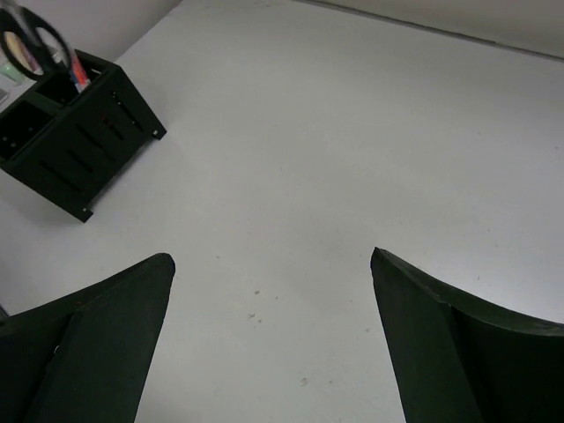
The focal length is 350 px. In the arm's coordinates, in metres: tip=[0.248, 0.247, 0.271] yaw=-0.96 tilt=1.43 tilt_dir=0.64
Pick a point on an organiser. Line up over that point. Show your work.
Organiser: pixel (67, 140)
Going straight down, the gripper lands at: (325, 357)
Error right in the picture ~ -0.292 m
Error up in the picture ~ 0.244 m
Picture right, in the arm's axes = (cos(yaw), sin(yaw)) = (cos(-0.96), sin(-0.96)) = (0.574, -0.819)
Picture up, in the arm's axes = (-sin(yaw), cos(yaw)) = (0.819, 0.574)
Move = error right * picture right + error up * picture up = -0.292 * (0.574, -0.819) + 0.244 * (0.819, 0.574) = (0.032, 0.379) m
Target = tip + move = (0.248, 0.247) + (0.032, 0.379) = (0.280, 0.626) m
Distance to move = sqrt(0.032**2 + 0.379**2) = 0.380 m
Lined up to begin with (within 0.02 m)? 0.380 >= 0.02, so no
